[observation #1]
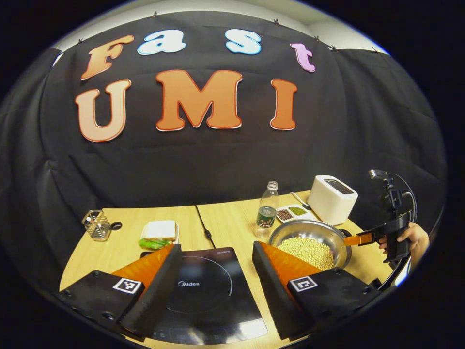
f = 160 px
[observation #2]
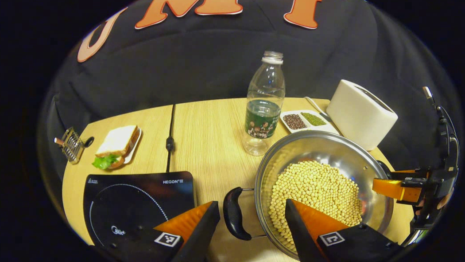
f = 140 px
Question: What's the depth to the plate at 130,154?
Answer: Its depth is about 0.273 m.

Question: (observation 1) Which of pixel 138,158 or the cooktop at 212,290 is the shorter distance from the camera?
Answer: The cooktop at 212,290, it seems.

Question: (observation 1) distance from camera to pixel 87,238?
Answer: About 0.348 m from the camera.

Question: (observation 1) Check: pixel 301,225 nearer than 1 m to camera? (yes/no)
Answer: yes

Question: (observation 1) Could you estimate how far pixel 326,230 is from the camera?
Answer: Depth: 0.444 m.

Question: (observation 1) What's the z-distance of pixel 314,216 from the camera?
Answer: 0.567 m from the camera.

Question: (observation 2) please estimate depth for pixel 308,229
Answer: Close to 0.074 m.

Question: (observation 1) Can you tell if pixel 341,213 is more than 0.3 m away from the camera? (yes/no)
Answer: yes

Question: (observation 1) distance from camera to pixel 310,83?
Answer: About 0.636 m from the camera.

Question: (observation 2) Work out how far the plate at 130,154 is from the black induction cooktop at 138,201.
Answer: About 0.162 m apart.

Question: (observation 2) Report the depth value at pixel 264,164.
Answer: Its depth is about 0.187 m.

